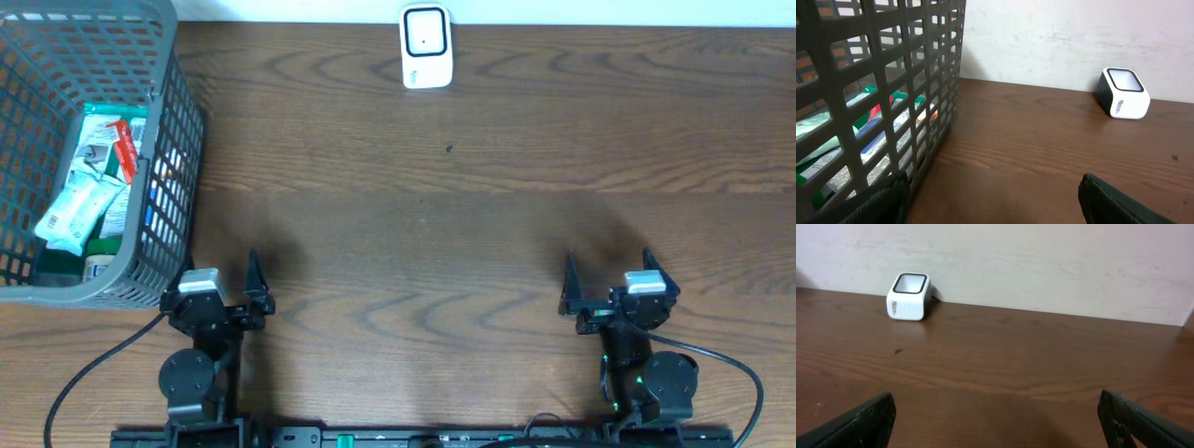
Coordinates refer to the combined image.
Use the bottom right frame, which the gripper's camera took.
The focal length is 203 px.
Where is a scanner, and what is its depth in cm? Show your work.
Position in the image: (909, 297)
Opposite edges: (887, 296), (930, 296)
Size in pixels = 930 - 887 = 43 px
Actual size ≈ 10.1 cm
Depth = focal length × actual size / size in pixels = 203 × 10.1 / 43 = 47.7 cm
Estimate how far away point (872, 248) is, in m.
0.552
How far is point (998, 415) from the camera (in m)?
0.285
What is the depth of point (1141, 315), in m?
0.592
